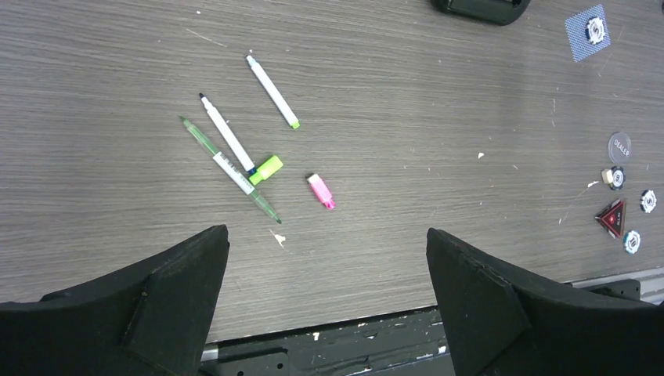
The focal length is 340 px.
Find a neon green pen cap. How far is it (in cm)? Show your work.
Pixel: (272, 164)
Edge pixels: (251, 182), (279, 159)
Size in the image = sqrt((279 - 251)^2 + (182 - 159)^2) = 36 px
Actual size ≈ 3.5 cm
Depth = focal length * actual size / size in the image = 340 * 3.5 / 36 = 33.1 cm
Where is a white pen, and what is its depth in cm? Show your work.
Pixel: (254, 66)
Edge pixels: (247, 55), (297, 127)
Size in the image = sqrt((297 - 247)^2 + (127 - 55)^2) = 88 px
Actual size ≈ 8.2 cm
Depth = focal length * actual size / size in the image = 340 * 8.2 / 88 = 31.7 cm
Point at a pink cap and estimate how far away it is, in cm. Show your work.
Pixel: (316, 183)
Edge pixels: (312, 175), (332, 209)
Size in the image = sqrt((332 - 312)^2 + (209 - 175)^2) = 39 px
Actual size ≈ 4.2 cm
Depth = focal length * actual size / size in the image = 340 * 4.2 / 39 = 36.6 cm
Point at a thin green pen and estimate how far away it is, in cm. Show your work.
Pixel: (220, 158)
Edge pixels: (180, 116), (280, 223)
Size in the image = sqrt((280 - 180)^2 + (223 - 116)^2) = 146 px
Actual size ≈ 13.8 cm
Depth = focal length * actual size / size in the image = 340 * 13.8 / 146 = 32.1 cm
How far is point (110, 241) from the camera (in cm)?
29.6
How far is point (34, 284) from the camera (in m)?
0.278
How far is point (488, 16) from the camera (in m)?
0.407
